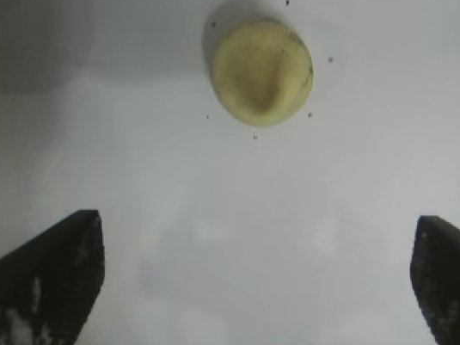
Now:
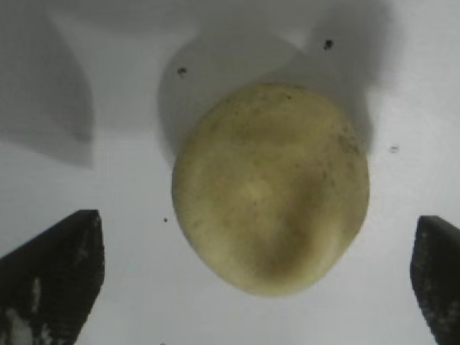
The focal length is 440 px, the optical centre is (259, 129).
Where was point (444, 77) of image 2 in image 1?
[349, 21]
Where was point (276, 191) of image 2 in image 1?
[260, 63]
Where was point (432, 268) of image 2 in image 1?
on the gripper
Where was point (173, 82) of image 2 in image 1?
[210, 37]
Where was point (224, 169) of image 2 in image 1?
[235, 54]
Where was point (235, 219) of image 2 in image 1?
[242, 82]
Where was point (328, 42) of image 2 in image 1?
[287, 8]
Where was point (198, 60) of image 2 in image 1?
[222, 24]
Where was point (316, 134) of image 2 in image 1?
[278, 36]
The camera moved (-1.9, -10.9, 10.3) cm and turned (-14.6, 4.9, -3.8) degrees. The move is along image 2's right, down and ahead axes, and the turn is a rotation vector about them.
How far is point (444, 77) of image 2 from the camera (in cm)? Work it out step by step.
Same point in image 1: (349, 21)
Lens distortion: small
With the camera's turn undone = (349, 21) rotated by (14.6, -4.9, 3.8) degrees = (329, -100)
Disparity in y = -100 - 77 = -177 px
Pixels from centre = -100 - 129 = -229 px
Depth = (focal length × move down - pixels from centre × move ahead) / disparity = (440 × (-10.9) - (-229) × 10.3) / (-177) = (-4796 - (-2358.7)) / (-177) = -2437.3 / (-177) = 13.8 cm
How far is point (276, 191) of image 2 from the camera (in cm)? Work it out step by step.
Same point in image 1: (260, 63)
Lens distortion: small
With the camera's turn undone = (260, 63) rotated by (14.6, -4.9, 3.8) degrees = (229, -60)
Disparity in y = -60 - 191 = -251 px
Pixels from centre = -60 - 129 = -189 px
Depth = (focal length × move down - pixels from centre × move ahead) / disparity = (440 × (-10.9) - (-189) × 10.3) / (-251) = (-4796 - (-1946.7)) / (-251) = -2849.3 / (-251) = 11.4 cm
